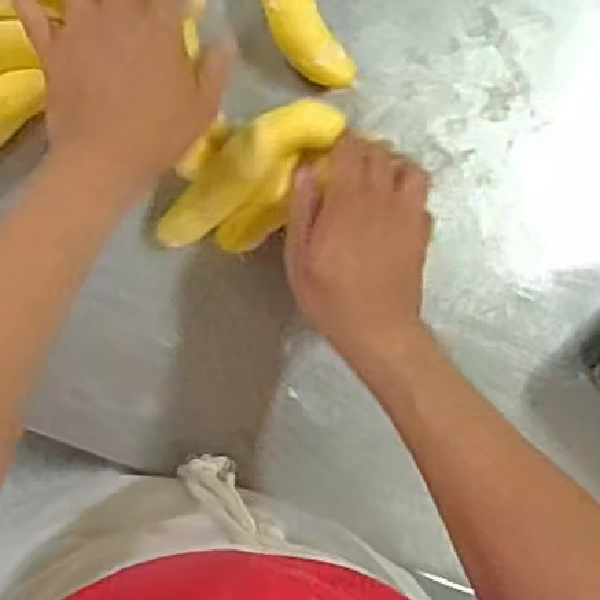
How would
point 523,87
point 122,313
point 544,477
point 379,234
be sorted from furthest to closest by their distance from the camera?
point 523,87 > point 122,313 > point 379,234 > point 544,477

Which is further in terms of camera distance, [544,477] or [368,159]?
[368,159]

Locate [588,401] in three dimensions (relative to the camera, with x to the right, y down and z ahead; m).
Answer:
(0.204, 0.074, 0.653)

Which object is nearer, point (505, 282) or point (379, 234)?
point (379, 234)

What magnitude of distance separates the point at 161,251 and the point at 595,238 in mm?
310

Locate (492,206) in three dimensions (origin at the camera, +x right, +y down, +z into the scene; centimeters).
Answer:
(13.1, -6.5, 63.0)

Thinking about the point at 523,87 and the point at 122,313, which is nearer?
the point at 122,313

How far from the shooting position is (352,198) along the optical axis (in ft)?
1.730

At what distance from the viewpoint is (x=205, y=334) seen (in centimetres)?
58.8

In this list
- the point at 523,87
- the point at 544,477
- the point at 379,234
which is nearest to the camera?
the point at 544,477

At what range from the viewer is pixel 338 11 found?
60.4 cm

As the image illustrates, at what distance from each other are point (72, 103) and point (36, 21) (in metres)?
0.064

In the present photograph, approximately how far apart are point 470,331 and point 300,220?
172 mm

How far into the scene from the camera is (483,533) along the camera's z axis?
0.435 m

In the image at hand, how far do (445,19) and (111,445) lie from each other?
37.7 centimetres

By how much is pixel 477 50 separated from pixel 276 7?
154mm

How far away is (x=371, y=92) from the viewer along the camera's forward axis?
0.607m

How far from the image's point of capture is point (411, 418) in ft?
1.546

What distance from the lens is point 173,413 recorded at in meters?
0.587

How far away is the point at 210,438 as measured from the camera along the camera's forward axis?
592 mm

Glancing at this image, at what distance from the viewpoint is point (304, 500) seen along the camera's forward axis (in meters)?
0.615

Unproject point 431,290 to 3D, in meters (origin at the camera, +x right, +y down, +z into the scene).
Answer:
(0.090, -0.006, 0.626)

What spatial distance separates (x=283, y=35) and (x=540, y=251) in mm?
238
